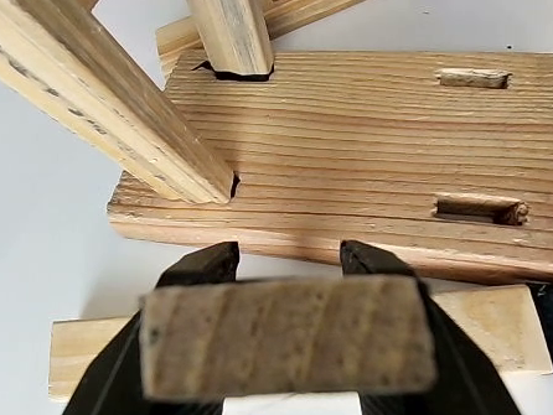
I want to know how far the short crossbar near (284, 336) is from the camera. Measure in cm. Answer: 6 cm from the camera.
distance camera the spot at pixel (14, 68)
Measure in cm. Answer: The spot at pixel (14, 68) sits about 10 cm away.
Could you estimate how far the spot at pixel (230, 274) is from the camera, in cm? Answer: 9 cm.
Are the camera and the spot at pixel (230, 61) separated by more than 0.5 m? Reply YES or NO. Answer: NO
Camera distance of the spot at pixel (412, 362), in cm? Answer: Around 6 cm.
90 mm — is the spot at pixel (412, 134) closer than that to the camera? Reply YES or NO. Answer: NO
